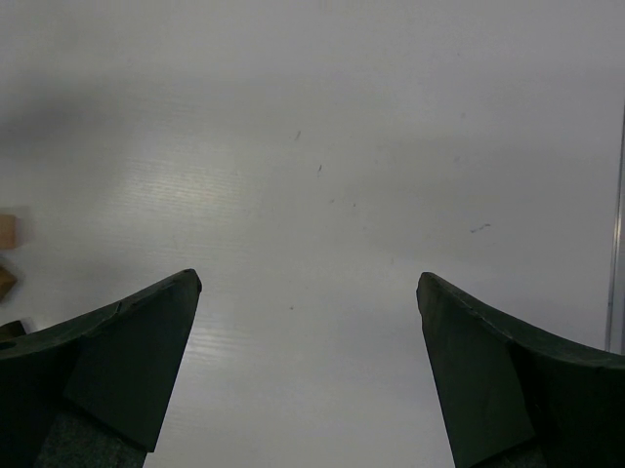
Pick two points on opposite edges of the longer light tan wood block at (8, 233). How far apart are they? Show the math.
Physical size ≈ 3.0 cm
Edges: (8, 214), (8, 249)
Size in pixels = 249 - 214 = 35 px
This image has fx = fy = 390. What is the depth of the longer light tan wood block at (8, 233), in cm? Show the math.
Distance = focal length * physical size / size in pixels = 390 * 3.0 / 35 = 33.4 cm
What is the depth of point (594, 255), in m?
0.340
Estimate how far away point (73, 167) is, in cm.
33.6
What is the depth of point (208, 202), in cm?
33.7
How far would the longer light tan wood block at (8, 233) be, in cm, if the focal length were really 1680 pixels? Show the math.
Distance = focal length * physical size / size in pixels = 1680 * 3.0 / 35 = 144.0 cm
